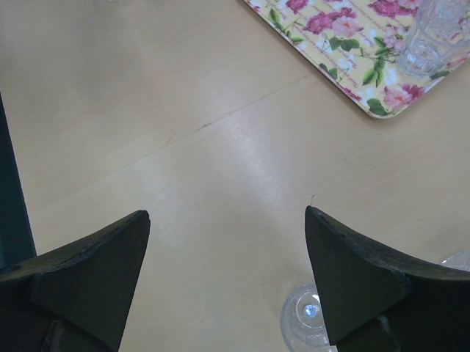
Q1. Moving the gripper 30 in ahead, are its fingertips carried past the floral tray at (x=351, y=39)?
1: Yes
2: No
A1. 1

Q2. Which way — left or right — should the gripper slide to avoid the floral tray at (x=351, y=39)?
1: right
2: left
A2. 2

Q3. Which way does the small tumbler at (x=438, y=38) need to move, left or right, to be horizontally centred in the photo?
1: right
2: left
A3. 2

